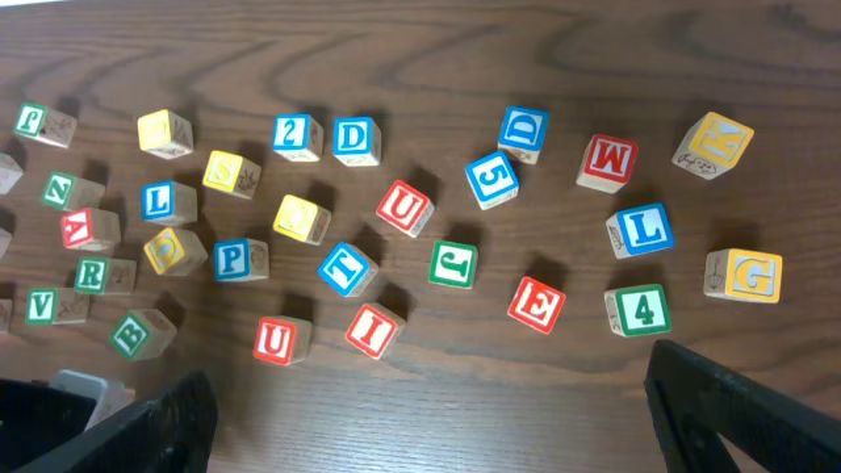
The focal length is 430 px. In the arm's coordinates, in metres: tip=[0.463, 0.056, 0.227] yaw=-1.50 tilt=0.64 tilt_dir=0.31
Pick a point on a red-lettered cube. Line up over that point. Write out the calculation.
Red-lettered cube: pixel (535, 308)
Going straight down, the gripper lands at: (471, 341)
Gap right in the image ~ 0.045 m
Gap up in the image ~ 0.024 m
Image right, in the arm's axes = (cos(yaw), sin(yaw)) = (cos(-1.50), sin(-1.50)) = (0.071, -0.997)
Image up, in the arm's axes = (-sin(yaw), cos(yaw)) = (0.997, 0.071)
Move = gap right * image right + gap up * image up = 0.045 * (0.071, -0.997) + 0.024 * (0.997, 0.071) = (0.027, -0.043) m
Target = tip + move = (0.463, 0.056) + (0.027, -0.043) = (0.490, 0.013) m
Distance to move = sqrt(0.027**2 + (-0.043)**2) = 0.051 m
Lined up before the move (within 0.02 m)? 0.051 >= 0.02, so no
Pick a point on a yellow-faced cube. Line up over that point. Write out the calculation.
Yellow-faced cube: pixel (302, 221)
Going straight down, the gripper lands at: (471, 341)
Gap right in the image ~ -0.124 m
Gap up in the image ~ 0.089 m
Image right, in the arm's axes = (cos(yaw), sin(yaw)) = (cos(-1.50), sin(-1.50)) = (0.071, -0.997)
Image up, in the arm's axes = (-sin(yaw), cos(yaw)) = (0.997, 0.071)
Move = gap right * image right + gap up * image up = -0.124 * (0.071, -0.997) + 0.089 * (0.997, 0.071) = (0.080, 0.130) m
Target = tip + move = (0.463, 0.056) + (0.080, 0.130) = (0.543, 0.186) m
Distance to move = sqrt(0.080**2 + 0.130**2) = 0.153 m
Lined up before the move (within 0.02 m)? 0.153 >= 0.02, so no
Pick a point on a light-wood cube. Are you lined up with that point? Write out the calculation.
Light-wood cube: pixel (164, 130)
Going straight down, the gripper lands at: (471, 341)
Gap right in the image ~ -0.255 m
Gap up in the image ~ 0.171 m
Image right, in the arm's axes = (cos(yaw), sin(yaw)) = (cos(-1.50), sin(-1.50)) = (0.071, -0.997)
Image up, in the arm's axes = (-sin(yaw), cos(yaw)) = (0.997, 0.071)
Move = gap right * image right + gap up * image up = -0.255 * (0.071, -0.997) + 0.171 * (0.997, 0.071) = (0.152, 0.266) m
Target = tip + move = (0.463, 0.056) + (0.152, 0.266) = (0.615, 0.322) m
Distance to move = sqrt(0.152**2 + 0.266**2) = 0.306 m
Lined up (within 0.02 m)? 0.306 >= 0.02, so no
